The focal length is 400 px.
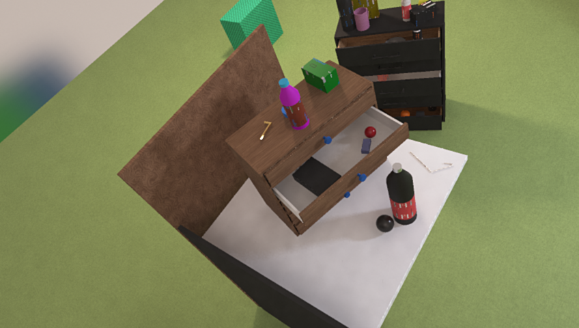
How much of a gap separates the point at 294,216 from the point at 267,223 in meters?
0.225

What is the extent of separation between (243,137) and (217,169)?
39.4 centimetres

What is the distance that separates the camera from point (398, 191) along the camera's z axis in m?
1.313

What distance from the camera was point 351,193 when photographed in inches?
64.59

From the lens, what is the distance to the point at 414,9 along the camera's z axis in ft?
7.391

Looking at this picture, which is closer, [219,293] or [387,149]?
[387,149]

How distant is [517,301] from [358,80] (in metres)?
1.465

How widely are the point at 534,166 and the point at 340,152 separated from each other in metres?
1.619

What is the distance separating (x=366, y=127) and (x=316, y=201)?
1.288 ft

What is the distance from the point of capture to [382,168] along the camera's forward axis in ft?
5.472

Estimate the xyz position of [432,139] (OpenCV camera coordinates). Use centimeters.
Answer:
(99.6, -17.4, 275.4)

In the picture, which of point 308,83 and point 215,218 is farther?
point 215,218

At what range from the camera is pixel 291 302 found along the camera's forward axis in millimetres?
1340

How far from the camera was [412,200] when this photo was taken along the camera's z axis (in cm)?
137.3

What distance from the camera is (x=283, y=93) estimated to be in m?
1.236

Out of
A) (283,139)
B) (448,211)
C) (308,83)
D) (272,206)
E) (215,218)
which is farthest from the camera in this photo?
(448,211)

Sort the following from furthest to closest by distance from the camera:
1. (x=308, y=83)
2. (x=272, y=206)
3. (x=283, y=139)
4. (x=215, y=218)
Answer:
1. (x=215, y=218)
2. (x=272, y=206)
3. (x=308, y=83)
4. (x=283, y=139)

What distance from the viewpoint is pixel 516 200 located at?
7.571 feet

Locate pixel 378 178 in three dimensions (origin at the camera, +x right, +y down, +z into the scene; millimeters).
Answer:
(370, 61, 1643)

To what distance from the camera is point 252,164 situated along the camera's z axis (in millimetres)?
1308

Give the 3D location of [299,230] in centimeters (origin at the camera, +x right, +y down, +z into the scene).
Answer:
(3.9, 26.2, 155.4)

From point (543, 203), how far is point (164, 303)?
2399mm

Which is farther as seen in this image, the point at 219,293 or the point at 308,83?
the point at 219,293
